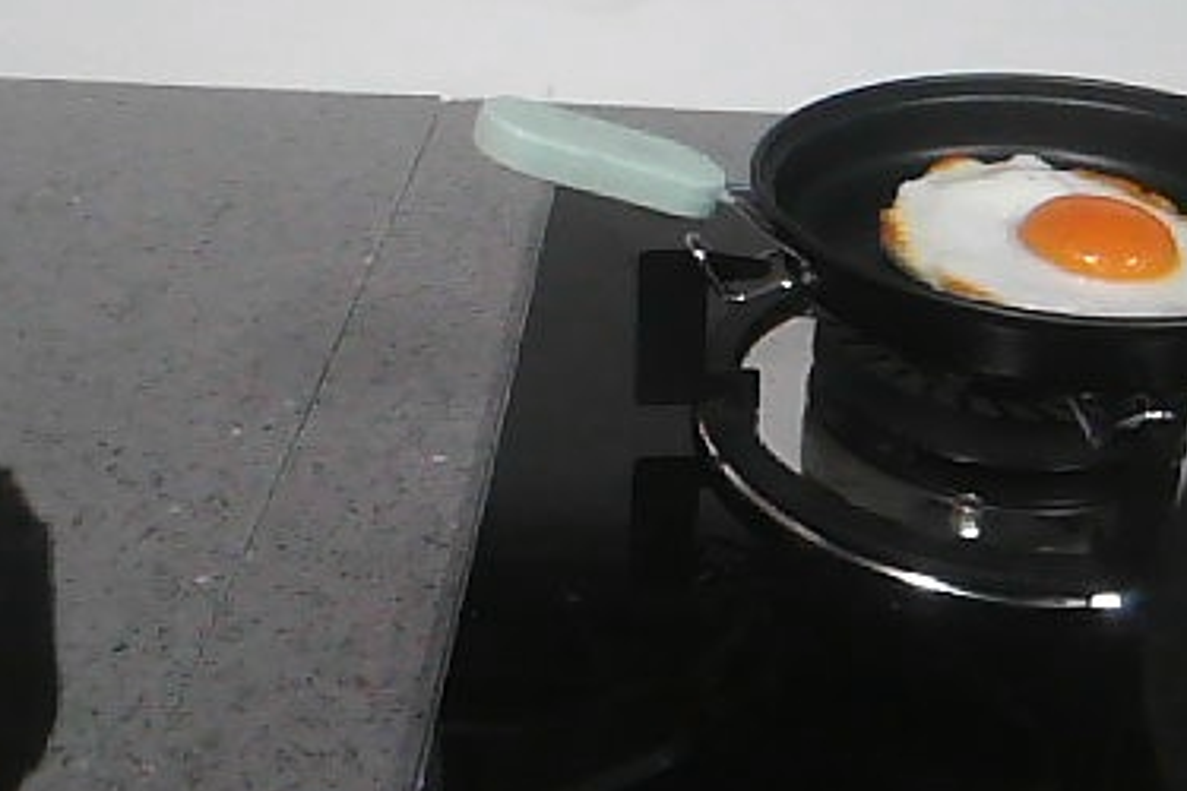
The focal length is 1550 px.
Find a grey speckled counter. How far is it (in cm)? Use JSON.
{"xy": [17, 384], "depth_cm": 48.8}
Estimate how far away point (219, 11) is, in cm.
70.9
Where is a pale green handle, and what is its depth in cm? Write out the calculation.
Position in the image: (587, 153)
Opposite edges: (475, 120), (727, 195)
Size in pixels = √((727 − 475)² + (195 − 120)²) = 263 px
Actual size ≈ 6.5 cm
Distance from the camera = focal length × actual size / size in pixels = 1550 × 6.5 / 263 = 38.3 cm
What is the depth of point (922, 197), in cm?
45.1
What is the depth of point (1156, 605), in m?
0.109
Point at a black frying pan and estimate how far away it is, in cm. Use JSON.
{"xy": [1068, 226], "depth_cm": 42.5}
